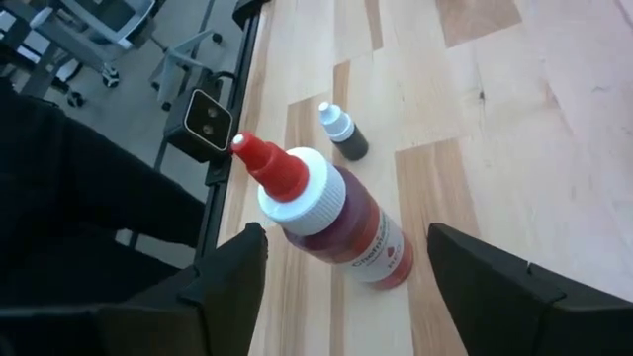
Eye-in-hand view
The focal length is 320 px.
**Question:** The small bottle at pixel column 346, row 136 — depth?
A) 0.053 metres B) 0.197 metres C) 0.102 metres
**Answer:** B) 0.197 metres

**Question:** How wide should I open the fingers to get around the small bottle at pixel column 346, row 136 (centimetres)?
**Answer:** 1.6 centimetres

